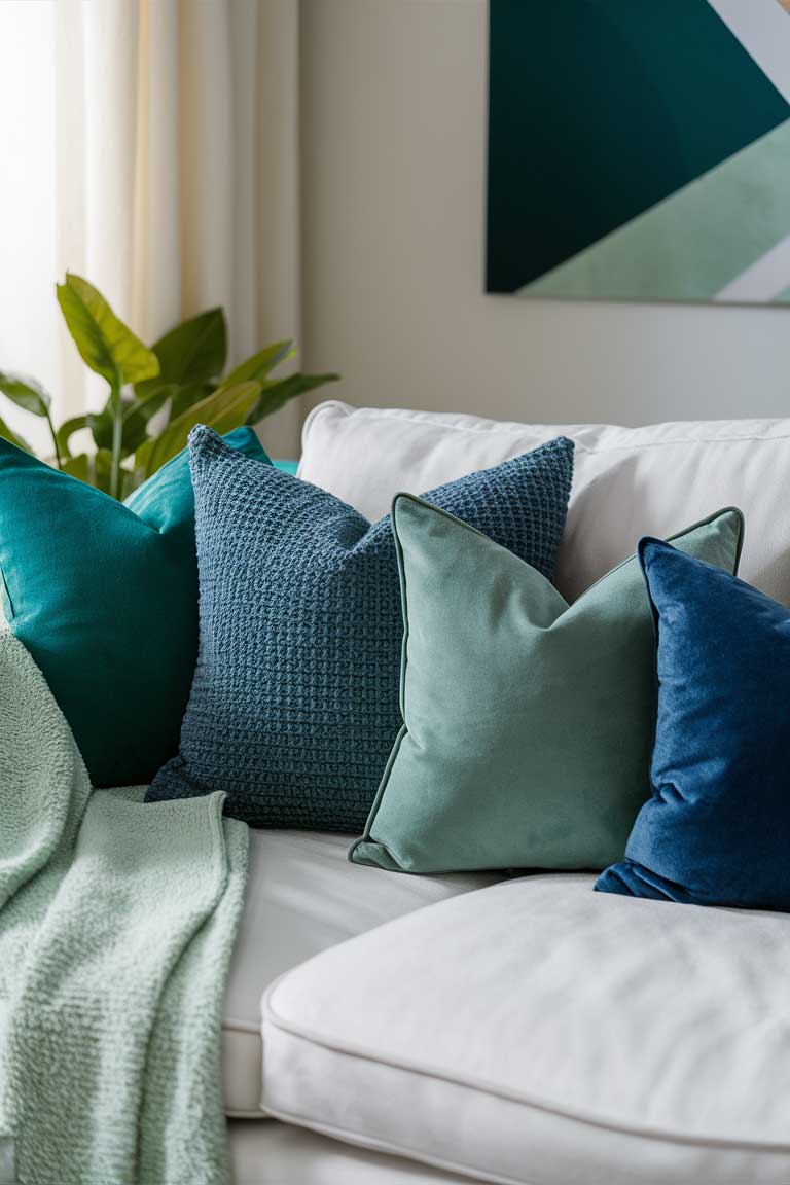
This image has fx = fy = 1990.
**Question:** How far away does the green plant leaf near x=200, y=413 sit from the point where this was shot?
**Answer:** 351.6 centimeters

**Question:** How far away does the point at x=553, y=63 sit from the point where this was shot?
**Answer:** 410.6 centimeters

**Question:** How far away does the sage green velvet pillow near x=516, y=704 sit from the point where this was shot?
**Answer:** 218.9 centimeters

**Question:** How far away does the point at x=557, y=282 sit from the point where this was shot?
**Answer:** 418.1 centimeters

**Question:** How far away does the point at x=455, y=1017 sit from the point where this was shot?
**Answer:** 189.3 centimeters

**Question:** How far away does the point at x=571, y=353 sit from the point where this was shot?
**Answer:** 422.9 centimeters

